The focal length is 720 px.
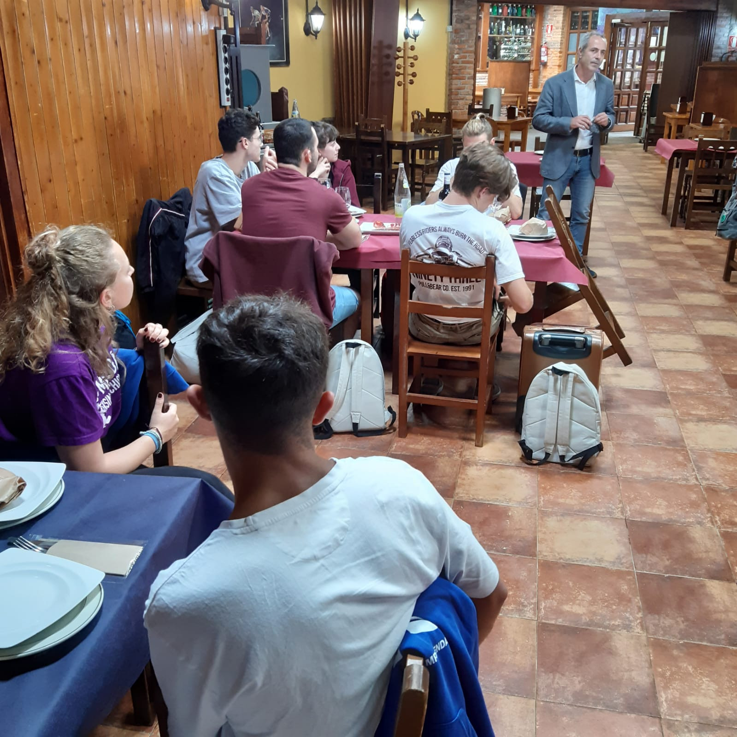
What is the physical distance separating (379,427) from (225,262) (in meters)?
0.96

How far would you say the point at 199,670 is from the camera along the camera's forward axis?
0.85 meters

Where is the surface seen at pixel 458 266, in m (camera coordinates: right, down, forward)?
(0.34, -0.39, 2.74)

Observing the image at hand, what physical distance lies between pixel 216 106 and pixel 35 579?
4.16m

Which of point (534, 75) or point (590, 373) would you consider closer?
point (590, 373)

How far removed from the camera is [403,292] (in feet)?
9.39

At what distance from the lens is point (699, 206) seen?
301 inches

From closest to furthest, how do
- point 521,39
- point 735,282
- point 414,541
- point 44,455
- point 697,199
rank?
point 414,541 < point 44,455 < point 735,282 < point 697,199 < point 521,39

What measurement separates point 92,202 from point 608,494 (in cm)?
266

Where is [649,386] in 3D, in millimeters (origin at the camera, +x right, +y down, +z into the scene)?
(1414, 88, 3615)

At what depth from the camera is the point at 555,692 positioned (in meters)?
1.82

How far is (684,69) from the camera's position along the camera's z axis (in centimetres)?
1210

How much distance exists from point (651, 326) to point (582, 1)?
316 inches

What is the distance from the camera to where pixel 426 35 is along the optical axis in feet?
34.3

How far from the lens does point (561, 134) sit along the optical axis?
4.95 metres

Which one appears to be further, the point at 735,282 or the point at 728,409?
the point at 735,282

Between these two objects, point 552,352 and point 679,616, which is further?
point 552,352

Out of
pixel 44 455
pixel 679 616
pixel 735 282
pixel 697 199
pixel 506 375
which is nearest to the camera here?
pixel 44 455

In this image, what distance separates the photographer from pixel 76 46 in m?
3.23

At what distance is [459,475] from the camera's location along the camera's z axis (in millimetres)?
2822

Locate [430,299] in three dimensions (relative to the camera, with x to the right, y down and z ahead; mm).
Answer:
(262, -289, 3020)

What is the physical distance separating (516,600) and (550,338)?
1176 millimetres

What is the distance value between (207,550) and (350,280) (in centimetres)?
333
